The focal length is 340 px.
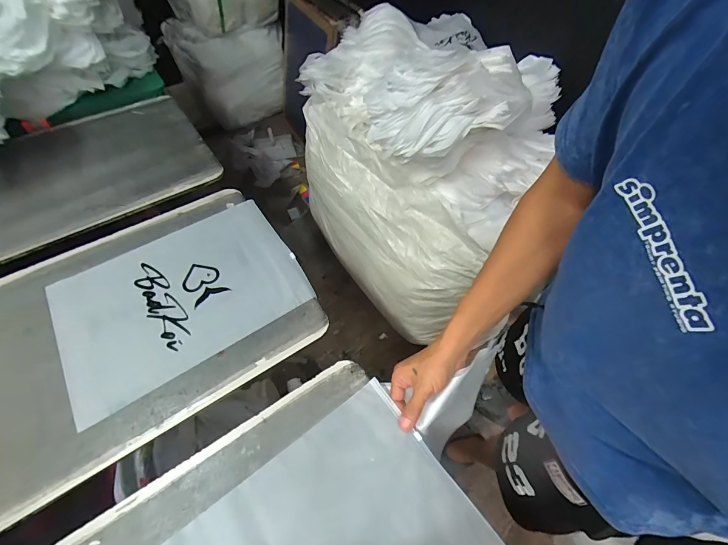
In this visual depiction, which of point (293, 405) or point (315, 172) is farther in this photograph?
point (315, 172)

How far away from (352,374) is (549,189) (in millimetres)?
360

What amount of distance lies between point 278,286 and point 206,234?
0.19m

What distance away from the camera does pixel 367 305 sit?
1500mm

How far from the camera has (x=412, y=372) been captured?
46.7cm

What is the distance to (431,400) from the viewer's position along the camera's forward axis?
46.6 centimetres

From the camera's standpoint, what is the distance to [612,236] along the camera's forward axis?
0.27 m

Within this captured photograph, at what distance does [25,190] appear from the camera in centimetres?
74.1

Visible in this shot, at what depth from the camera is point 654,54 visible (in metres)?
0.22

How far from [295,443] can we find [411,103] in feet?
2.55

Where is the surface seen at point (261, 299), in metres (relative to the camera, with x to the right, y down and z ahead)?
(-0.175, 0.046, 0.580)

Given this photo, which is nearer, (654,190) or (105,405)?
(654,190)

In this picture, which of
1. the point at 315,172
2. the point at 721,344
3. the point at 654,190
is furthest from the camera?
the point at 315,172

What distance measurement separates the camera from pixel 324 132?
3.474 ft

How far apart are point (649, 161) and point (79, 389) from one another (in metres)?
0.69

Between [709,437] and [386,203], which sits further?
[386,203]

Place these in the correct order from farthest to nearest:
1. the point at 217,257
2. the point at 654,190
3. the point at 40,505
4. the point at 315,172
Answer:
the point at 315,172 > the point at 217,257 > the point at 40,505 > the point at 654,190

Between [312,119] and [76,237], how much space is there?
0.83 metres

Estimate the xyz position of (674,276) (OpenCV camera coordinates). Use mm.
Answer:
(198, 3, 216)

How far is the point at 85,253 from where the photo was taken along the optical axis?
2.029 feet

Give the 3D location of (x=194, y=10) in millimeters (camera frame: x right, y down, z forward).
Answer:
(-1029, -1598, 2058)

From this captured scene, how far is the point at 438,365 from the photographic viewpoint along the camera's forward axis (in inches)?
17.73

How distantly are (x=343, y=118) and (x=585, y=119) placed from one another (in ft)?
2.85
